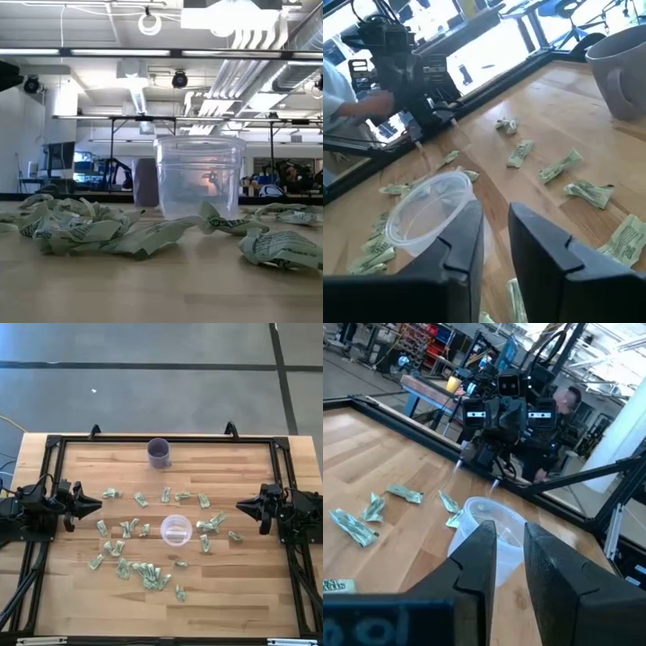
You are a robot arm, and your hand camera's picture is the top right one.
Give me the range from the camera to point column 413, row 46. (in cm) 58.0cm
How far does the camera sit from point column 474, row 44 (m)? 1.212m
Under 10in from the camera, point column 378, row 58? no
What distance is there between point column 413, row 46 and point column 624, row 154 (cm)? 44.3cm
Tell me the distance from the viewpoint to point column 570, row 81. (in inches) 23.7in
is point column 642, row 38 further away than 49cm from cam no
